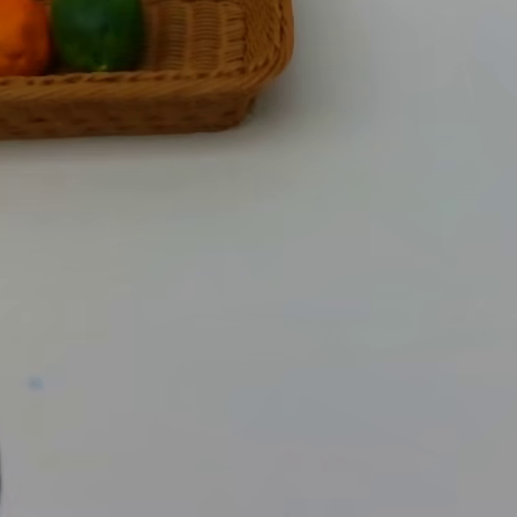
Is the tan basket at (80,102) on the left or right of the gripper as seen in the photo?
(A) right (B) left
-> (B) left
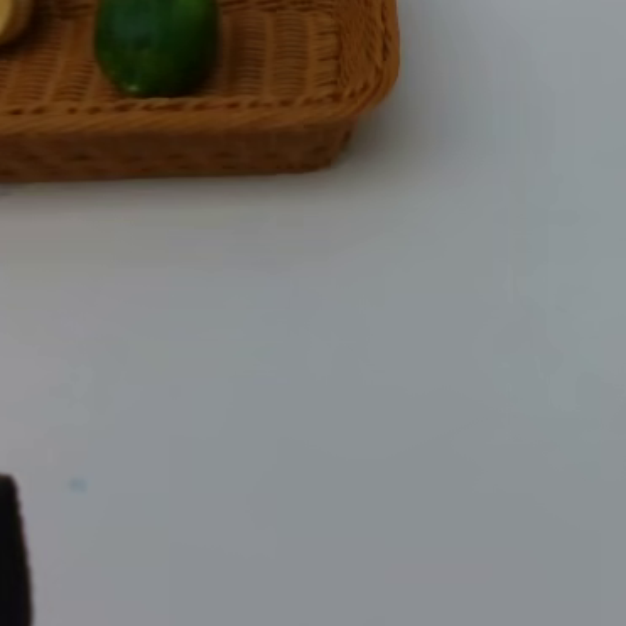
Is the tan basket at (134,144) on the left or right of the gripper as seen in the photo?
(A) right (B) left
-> (B) left
